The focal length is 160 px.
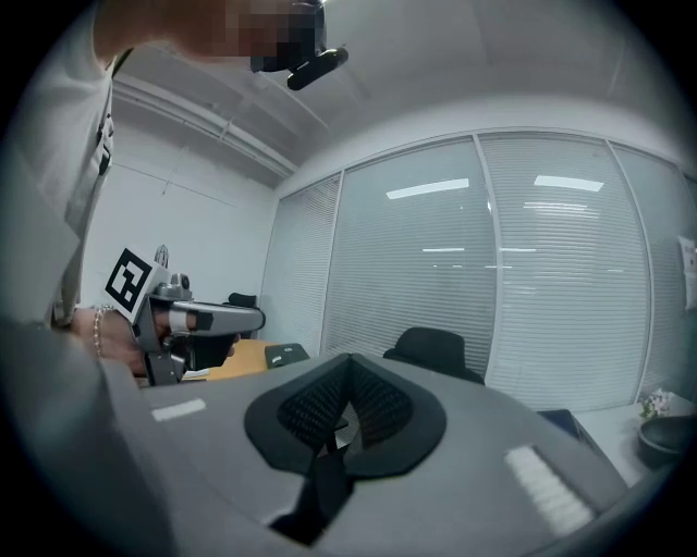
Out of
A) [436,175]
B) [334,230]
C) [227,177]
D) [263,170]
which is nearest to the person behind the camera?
[436,175]

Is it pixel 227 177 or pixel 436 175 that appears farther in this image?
pixel 227 177

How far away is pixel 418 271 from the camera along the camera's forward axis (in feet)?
2.947

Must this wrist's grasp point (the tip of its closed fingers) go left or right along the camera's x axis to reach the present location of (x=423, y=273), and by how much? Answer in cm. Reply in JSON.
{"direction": "right", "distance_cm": 42.3}

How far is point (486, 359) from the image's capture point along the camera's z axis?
604 mm

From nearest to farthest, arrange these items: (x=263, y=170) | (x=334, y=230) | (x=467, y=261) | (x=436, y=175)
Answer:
(x=467, y=261) < (x=436, y=175) < (x=334, y=230) < (x=263, y=170)

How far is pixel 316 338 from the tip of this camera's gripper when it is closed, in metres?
1.267

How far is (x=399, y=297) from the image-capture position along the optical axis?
0.942m

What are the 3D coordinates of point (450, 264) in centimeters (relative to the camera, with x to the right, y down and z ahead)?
(53.9, -5.6, 79.8)

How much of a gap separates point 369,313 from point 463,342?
577 millimetres

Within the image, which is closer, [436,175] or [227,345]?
[227,345]

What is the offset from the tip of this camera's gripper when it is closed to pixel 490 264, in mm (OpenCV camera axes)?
(708, -105, 562)

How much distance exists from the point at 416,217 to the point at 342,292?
0.721 metres

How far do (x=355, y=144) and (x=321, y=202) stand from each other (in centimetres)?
70.1

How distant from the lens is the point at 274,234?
6.535 feet

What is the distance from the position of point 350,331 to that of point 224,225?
6.617 feet

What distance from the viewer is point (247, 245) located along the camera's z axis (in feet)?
6.541

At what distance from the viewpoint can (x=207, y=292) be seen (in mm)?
1615

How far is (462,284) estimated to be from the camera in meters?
0.745

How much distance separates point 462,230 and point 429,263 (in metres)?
0.263

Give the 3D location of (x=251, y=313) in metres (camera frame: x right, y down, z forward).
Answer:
(-0.109, 0.043, 0.164)

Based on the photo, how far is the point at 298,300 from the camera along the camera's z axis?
146.5 centimetres

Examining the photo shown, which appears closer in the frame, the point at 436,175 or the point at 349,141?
the point at 436,175

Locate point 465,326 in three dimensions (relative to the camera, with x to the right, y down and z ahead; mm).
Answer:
(579, 258, 700)

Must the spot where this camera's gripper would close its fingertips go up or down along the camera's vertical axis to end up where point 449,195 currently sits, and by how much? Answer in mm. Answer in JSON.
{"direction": "up", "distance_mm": 534}

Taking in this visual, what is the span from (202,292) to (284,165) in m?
1.929

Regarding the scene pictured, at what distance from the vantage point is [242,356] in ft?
3.077
